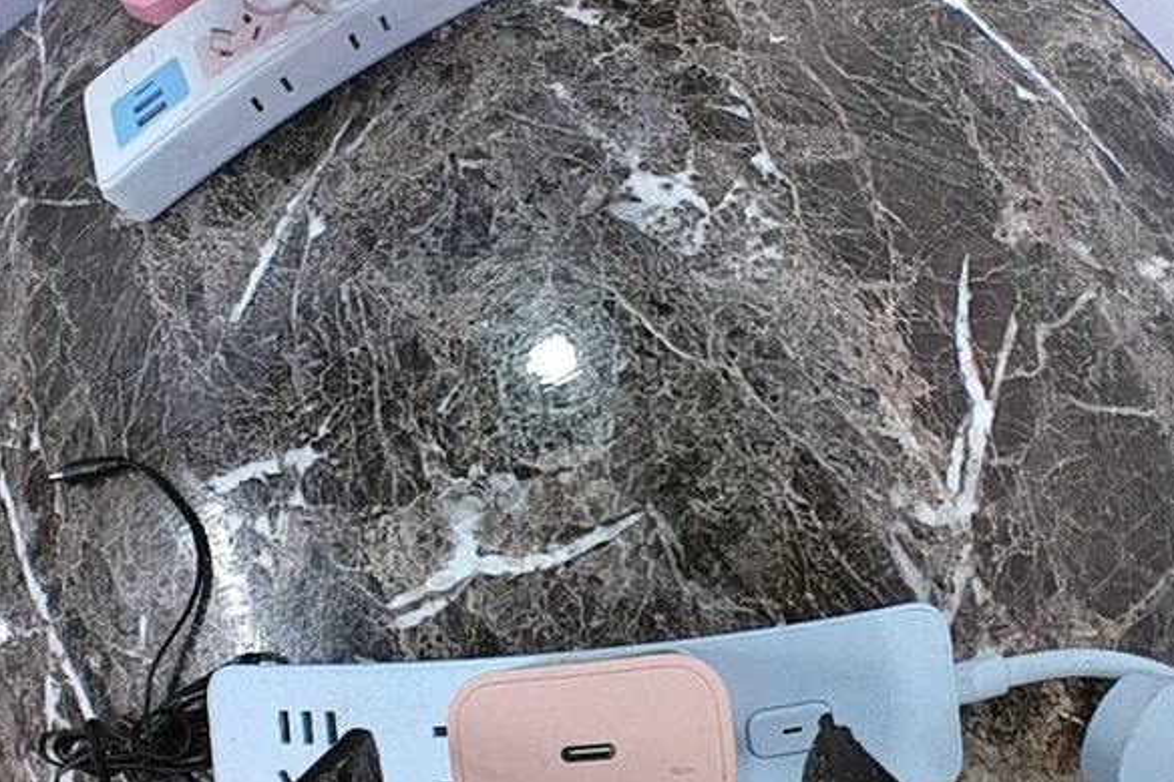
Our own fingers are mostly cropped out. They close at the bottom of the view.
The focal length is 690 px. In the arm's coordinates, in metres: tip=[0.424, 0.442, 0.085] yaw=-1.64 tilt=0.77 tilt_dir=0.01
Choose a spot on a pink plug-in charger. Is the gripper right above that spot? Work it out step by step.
Pink plug-in charger: pixel (598, 748)
Going straight down, the gripper lands at: (593, 767)
Error right in the image ≈ 0.001 m
Error up in the image ≈ 0.003 m
Image right, in the arm's axes = (cos(yaw), sin(yaw)) = (cos(-1.64), sin(-1.64)) = (-0.069, -0.998)
Image up, in the arm's axes = (-sin(yaw), cos(yaw)) = (0.998, -0.069)
Move = error right × image right + error up × image up = 0.001 × (-0.069, -0.998) + 0.003 × (0.998, -0.069) = (0.003, -0.001) m
Target = tip + move = (0.424, 0.442) + (0.003, -0.001) = (0.427, 0.441) m
Length of the move = √(0.003² + (-0.001)²) = 0.003 m
Lined up (within 0.02 m)? 0.003 < 0.02, so yes
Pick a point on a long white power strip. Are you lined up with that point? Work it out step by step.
Long white power strip: pixel (875, 668)
Going straight down, the gripper lands at: (593, 767)
Error right in the image ≈ 0.055 m
Error up in the image ≈ 0.011 m
Image right, in the arm's axes = (cos(yaw), sin(yaw)) = (cos(-1.64), sin(-1.64)) = (-0.069, -0.998)
Image up, in the arm's axes = (-sin(yaw), cos(yaw)) = (0.998, -0.069)
Move = error right × image right + error up × image up = 0.055 × (-0.069, -0.998) + 0.011 × (0.998, -0.069) = (0.007, -0.056) m
Target = tip + move = (0.424, 0.442) + (0.007, -0.056) = (0.431, 0.386) m
Length of the move = √(0.007² + (-0.056)²) = 0.056 m
Lined up (within 0.02 m)? 0.056 ≥ 0.02, so no
